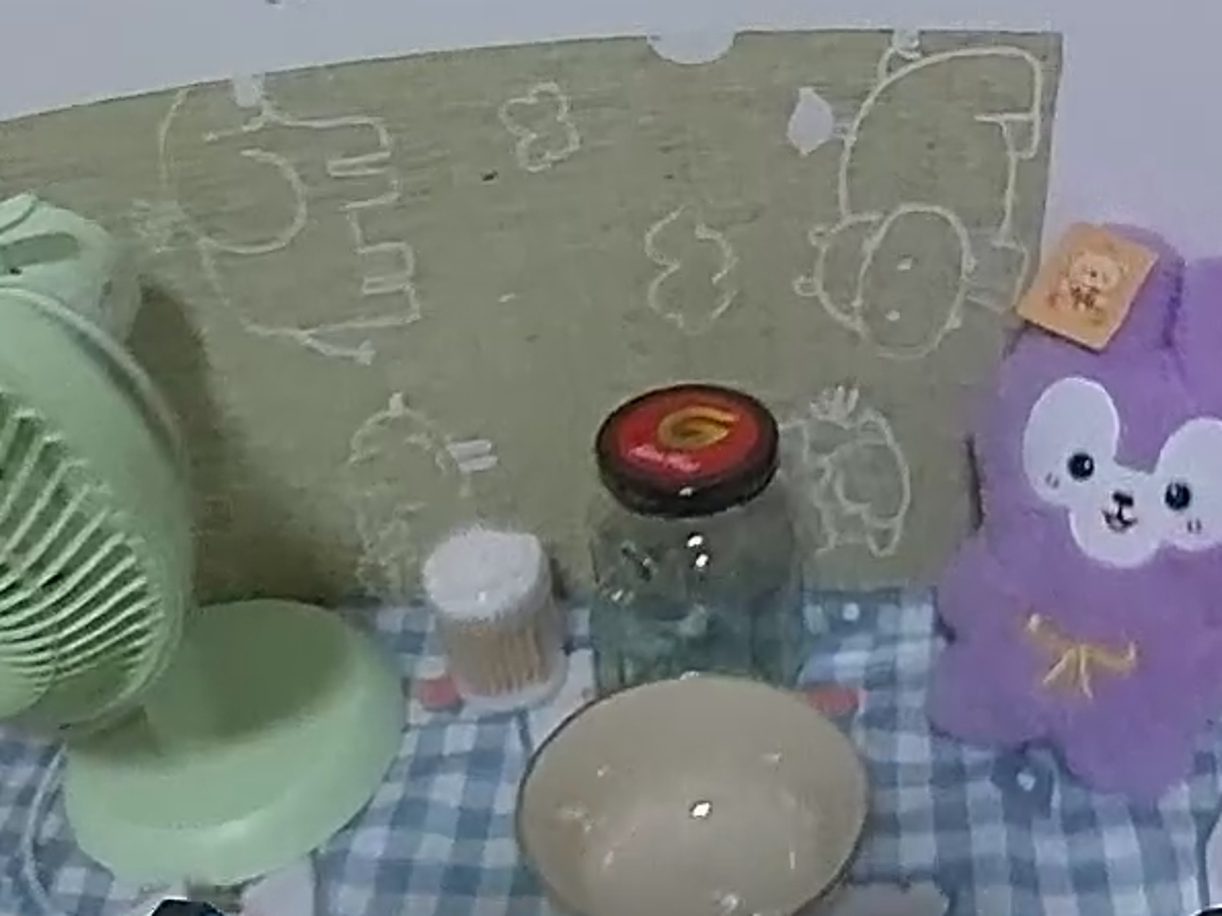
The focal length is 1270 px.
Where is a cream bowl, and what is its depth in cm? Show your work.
Position in the image: (693, 832)
Edge pixels: (524, 855), (865, 770)
Size in pixels = sqrt((865 - 524)^2 + (855 - 770)^2) = 351 px
Actual size: about 12.6 cm
Depth = focal length * actual size / size in pixels = 1270 * 12.6 / 351 = 45.6 cm
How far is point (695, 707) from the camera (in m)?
0.489
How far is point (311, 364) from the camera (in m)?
0.549
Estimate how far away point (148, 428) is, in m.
0.379
